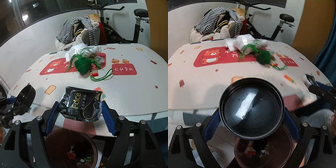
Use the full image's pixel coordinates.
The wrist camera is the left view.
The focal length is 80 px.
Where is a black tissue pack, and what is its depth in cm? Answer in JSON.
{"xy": [81, 104], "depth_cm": 10.7}
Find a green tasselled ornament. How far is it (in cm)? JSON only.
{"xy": [83, 66], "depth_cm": 26.9}
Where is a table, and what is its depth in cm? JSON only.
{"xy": [138, 93], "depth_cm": 17.0}
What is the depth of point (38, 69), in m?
0.493
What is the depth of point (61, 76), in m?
0.336
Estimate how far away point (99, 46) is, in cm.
33.7
